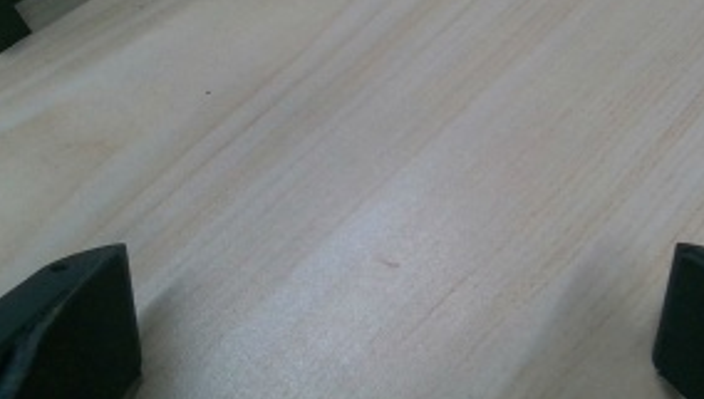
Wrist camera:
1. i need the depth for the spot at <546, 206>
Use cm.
~13.5 cm.
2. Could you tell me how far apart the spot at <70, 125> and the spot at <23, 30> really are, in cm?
~4.3 cm.
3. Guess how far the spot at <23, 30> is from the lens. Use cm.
~16.9 cm.
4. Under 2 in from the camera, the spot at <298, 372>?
No.
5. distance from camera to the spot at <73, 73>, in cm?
~16.2 cm.
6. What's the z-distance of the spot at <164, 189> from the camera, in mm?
~139 mm.
